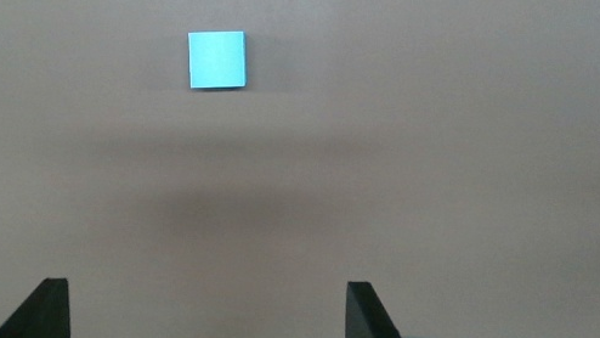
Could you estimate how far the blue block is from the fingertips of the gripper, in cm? 37.6 cm.
